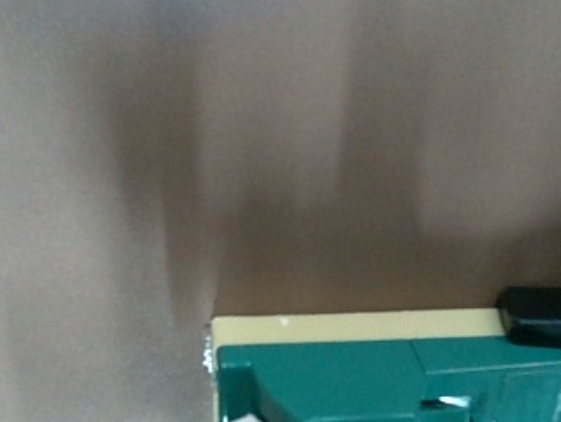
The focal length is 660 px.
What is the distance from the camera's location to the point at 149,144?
16.3cm

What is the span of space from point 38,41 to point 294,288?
0.287 ft

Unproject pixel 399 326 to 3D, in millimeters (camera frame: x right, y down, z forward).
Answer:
(33, 32, 179)

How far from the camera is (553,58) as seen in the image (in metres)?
0.167

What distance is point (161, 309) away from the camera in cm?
17.8

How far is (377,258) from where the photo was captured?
18.0 centimetres

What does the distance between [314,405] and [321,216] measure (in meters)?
0.051

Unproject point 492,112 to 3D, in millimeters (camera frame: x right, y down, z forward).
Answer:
(54, -25, 170)

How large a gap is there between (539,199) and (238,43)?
91 mm

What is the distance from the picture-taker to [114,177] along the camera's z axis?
165 millimetres

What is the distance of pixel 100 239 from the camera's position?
0.169 metres

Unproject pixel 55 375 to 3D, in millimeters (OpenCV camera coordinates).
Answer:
(-64, 47, 182)

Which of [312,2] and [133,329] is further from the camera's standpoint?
[133,329]

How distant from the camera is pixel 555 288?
18.3cm

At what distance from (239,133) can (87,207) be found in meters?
0.043

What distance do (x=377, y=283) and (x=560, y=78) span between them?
70mm

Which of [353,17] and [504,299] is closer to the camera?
[353,17]

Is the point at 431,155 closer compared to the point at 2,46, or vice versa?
the point at 2,46

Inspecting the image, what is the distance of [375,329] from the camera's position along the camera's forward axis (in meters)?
0.177

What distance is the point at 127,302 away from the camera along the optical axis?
0.579ft

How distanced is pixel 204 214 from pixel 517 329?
3.49 inches
